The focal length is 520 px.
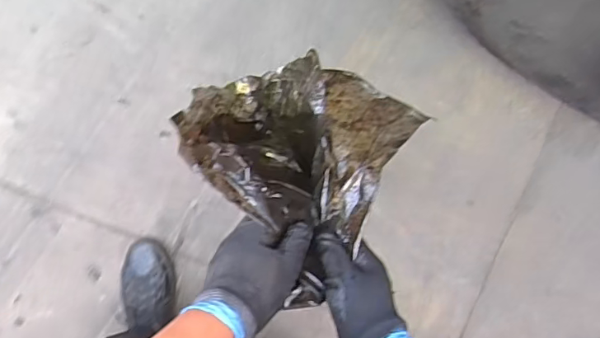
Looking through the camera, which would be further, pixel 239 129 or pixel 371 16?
pixel 371 16

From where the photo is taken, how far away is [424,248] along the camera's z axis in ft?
3.36

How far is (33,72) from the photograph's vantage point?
3.103 feet

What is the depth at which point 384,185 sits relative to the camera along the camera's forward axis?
1.00 m

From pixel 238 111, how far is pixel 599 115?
2.069 ft

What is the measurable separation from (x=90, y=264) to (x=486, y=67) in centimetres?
84.0

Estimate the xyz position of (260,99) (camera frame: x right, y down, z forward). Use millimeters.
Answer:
(-48, -86, 640)

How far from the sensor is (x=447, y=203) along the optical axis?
3.387 ft

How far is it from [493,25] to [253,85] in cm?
33.6

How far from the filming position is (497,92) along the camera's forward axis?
1.00 metres

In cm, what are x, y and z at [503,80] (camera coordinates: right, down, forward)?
(39.2, -17.1, 99.9)

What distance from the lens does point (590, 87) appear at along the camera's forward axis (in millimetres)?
803

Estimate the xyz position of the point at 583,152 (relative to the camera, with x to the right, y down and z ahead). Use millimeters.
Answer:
(561, -33, 1024)

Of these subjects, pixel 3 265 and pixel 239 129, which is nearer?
pixel 239 129

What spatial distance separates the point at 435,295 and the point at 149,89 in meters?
0.68

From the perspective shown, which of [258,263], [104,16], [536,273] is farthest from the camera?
[536,273]

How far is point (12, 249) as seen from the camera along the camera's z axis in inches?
37.64

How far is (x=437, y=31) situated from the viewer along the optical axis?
3.263ft

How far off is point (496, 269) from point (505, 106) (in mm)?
324

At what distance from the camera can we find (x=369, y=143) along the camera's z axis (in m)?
0.52

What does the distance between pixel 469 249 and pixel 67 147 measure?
2.625ft

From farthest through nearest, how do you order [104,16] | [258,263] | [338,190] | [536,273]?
[536,273], [104,16], [338,190], [258,263]

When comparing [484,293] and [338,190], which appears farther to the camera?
[484,293]
